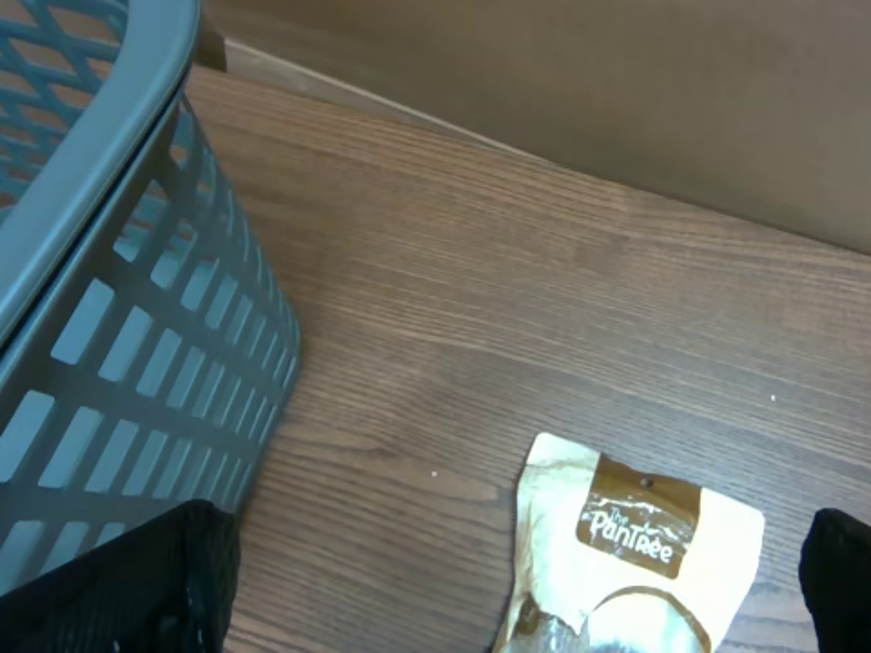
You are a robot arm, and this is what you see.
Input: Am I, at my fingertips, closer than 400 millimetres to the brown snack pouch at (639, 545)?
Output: yep
